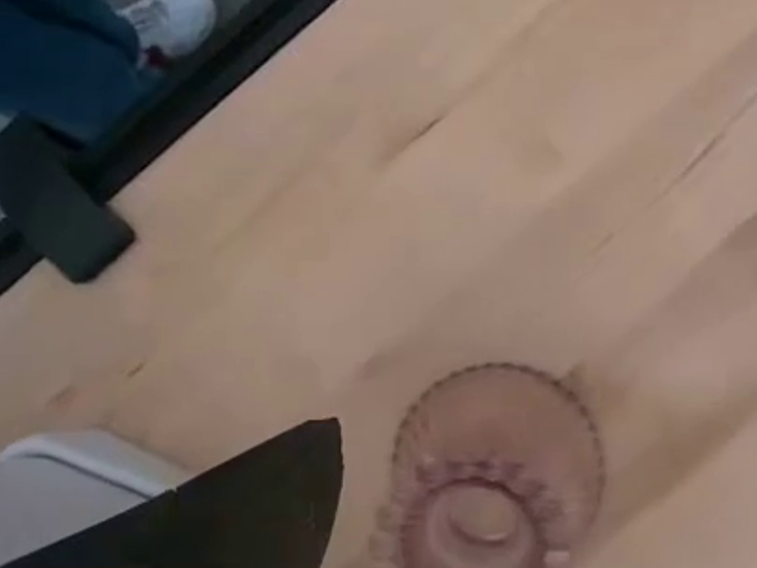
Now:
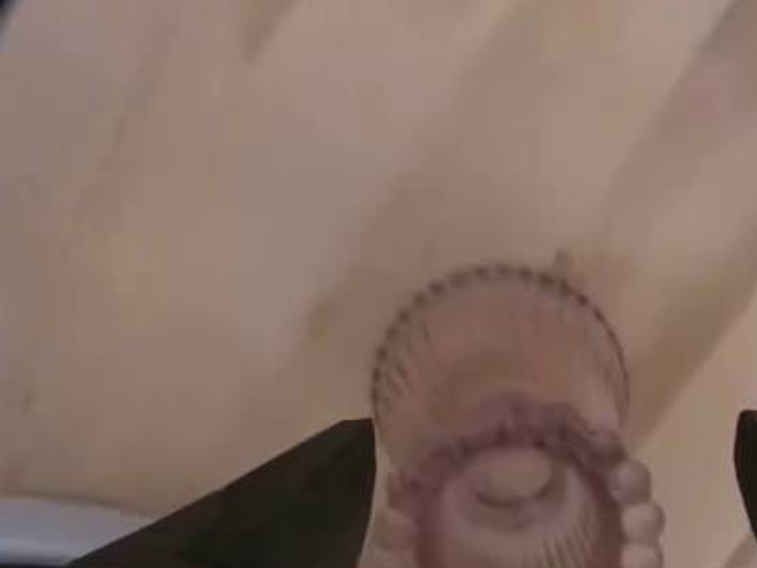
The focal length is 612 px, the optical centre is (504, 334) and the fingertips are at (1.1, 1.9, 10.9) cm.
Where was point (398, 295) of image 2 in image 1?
[438, 368]
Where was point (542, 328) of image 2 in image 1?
[541, 419]
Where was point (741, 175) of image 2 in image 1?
[736, 343]
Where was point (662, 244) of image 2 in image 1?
[666, 376]
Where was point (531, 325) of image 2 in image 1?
[533, 413]
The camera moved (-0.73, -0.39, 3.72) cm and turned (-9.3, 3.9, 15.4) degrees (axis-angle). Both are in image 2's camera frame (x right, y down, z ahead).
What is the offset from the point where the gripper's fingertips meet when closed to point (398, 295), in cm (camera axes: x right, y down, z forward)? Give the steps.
Match in image 1: (438, 368)
Lens distortion: small
Corrected for the turn = (438, 368) rotated by (9.3, -3.9, -15.4) degrees = (394, 292)
Shift in x = 394 − 398 = -4 px, too small to triangulate
Depth by eye ≈ 16.4 cm
Right of the camera = (x − centre x) × depth / focal length = (398 − 504) × 16.4 / 612 = -2.8 cm
Down from the camera = (y − centre y) × depth / focal length = (295 − 334) × 16.4 / 612 = -1.0 cm
From the fingertips = (right, down, depth) − fingertips = (-2.8, -1.0, 16.4) − (1.1, 1.9, 10.9) = (-3.9, -2.9, 5.5) cm
Between the fingers? no
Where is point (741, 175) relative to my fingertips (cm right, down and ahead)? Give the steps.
Match in image 1: (736, 343)
Lens distortion: small
Corrected for the turn = (736, 343) rotated by (9.3, -3.9, -15.4) degrees = (675, 189)
Shift in x = 675 − 741 = -66 px
Pixels from centre = 675 − 504 = 171 px
Depth = (focal length × move right − pixels from centre × move ahead) / shift = (612 × (-0.73) − 171 × 3.72) / (-66) = (-446.76 − 636.12) / (-66) = -1082.88 / (-66) = 16.4 cm
Right of the camera = (x − centre x) × depth / focal length = (741 − 504) × 16.4 / 612 = 6.4 cm
Down from the camera = (y − centre y) × depth / focal length = (175 − 334) × 16.4 / 612 = -4.3 cm
From the fingertips = (right, down, depth) − fingertips = (6.4, -4.3, 16.4) − (1.1, 1.9, 10.9) = (5.3, -6.2, 5.5) cm
Between the fingers? no
